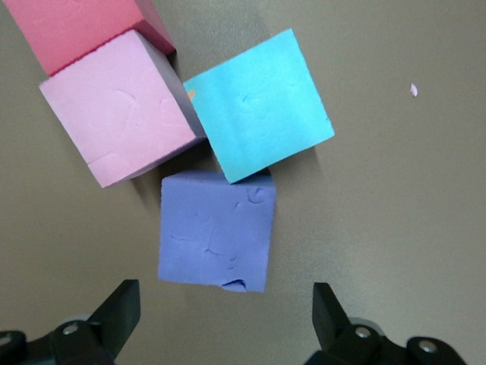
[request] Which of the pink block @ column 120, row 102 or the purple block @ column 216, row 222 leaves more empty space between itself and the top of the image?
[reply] the purple block
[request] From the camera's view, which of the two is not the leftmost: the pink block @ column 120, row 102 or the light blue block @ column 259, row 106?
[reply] the light blue block
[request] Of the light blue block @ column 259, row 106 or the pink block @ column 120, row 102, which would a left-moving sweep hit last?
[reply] the pink block
